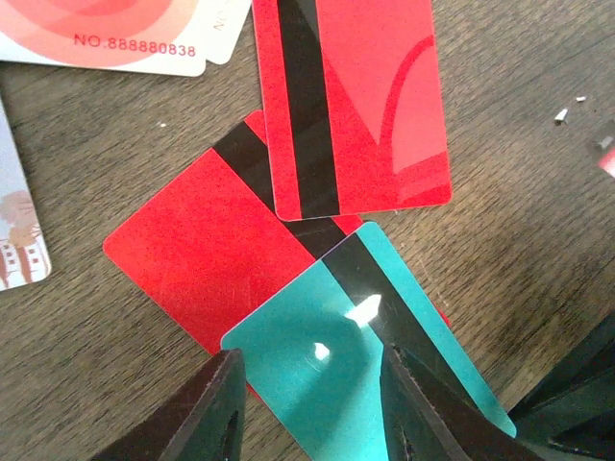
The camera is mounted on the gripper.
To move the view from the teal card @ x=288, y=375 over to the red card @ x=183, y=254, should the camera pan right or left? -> left
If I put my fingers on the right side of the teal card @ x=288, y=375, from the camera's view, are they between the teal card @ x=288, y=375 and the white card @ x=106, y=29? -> no
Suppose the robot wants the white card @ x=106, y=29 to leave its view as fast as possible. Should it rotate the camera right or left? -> right
